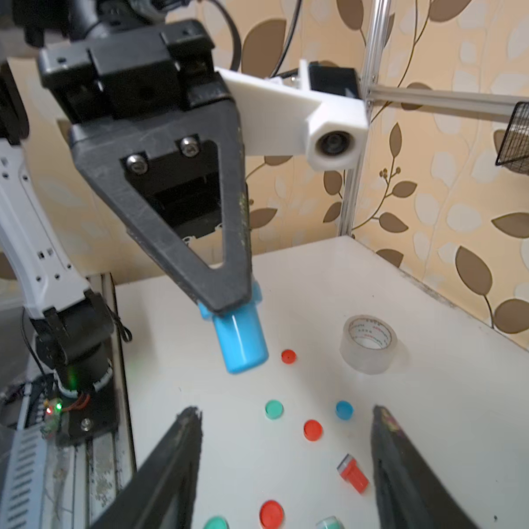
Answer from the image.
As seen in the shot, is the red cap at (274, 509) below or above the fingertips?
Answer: below
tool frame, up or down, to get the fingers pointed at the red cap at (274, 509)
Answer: down
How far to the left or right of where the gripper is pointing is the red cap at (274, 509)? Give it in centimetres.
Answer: left 1.5 centimetres
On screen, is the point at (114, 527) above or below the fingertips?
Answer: below
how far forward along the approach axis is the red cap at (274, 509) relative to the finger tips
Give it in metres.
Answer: 0.126 metres
